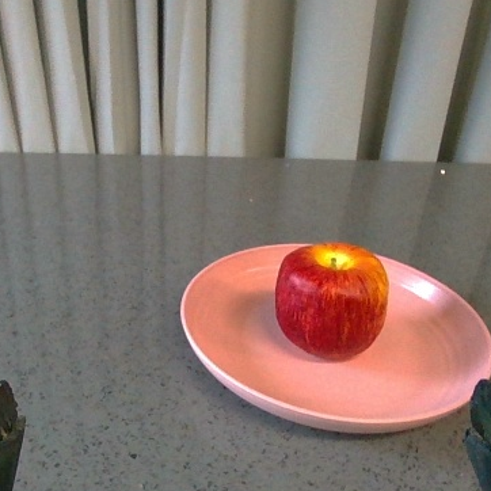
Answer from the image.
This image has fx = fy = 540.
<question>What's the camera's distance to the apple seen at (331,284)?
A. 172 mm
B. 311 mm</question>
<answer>B. 311 mm</answer>
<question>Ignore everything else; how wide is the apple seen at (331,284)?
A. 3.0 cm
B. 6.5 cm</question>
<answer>B. 6.5 cm</answer>
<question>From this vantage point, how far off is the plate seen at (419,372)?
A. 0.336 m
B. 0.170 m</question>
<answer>A. 0.336 m</answer>
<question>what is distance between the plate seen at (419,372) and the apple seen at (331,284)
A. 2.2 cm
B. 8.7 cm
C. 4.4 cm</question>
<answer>B. 8.7 cm</answer>
